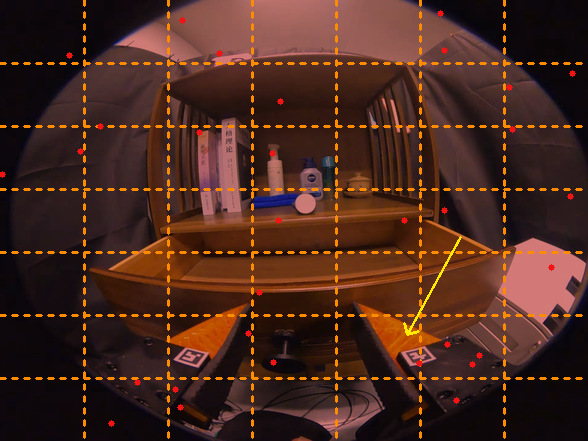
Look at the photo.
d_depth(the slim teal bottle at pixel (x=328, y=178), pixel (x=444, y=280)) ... 426 mm.
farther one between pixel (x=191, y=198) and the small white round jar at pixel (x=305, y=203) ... Pixel (x=191, y=198).
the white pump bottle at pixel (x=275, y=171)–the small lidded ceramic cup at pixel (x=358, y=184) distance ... 241 mm.
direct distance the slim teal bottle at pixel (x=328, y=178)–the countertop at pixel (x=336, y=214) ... 259 mm.
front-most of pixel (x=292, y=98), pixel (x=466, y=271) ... Pixel (x=466, y=271).
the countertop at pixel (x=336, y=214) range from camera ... 331 mm.
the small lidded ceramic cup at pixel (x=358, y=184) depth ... 549 mm.
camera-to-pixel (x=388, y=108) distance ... 416 mm.
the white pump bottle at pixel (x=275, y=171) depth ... 547 mm.
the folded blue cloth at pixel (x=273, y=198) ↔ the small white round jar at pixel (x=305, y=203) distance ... 176 mm.
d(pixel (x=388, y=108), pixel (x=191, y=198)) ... 592 mm.
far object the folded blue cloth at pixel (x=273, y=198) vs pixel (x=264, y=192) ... Pixel (x=264, y=192).
